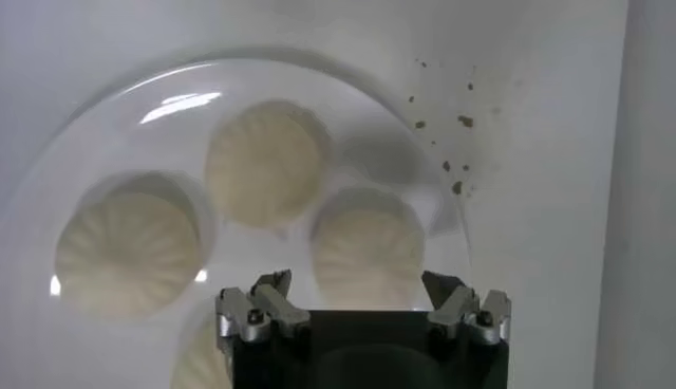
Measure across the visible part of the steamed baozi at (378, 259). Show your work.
Actual span ≈ 8.5 cm
Edge pixels: (314, 259), (421, 259)
Span in the image = 421 - 314 = 107 px
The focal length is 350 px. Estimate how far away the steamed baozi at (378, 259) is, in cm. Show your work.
Distance from the camera = focal length × actual span / span in the image = 350 × 8.5 / 107 = 27.8 cm
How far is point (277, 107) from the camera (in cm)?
24.7
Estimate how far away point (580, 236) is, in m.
0.308
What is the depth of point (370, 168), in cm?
26.4
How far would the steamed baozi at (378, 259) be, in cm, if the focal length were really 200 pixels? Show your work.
Distance from the camera = focal length × actual span / span in the image = 200 × 8.5 / 107 = 15.9 cm
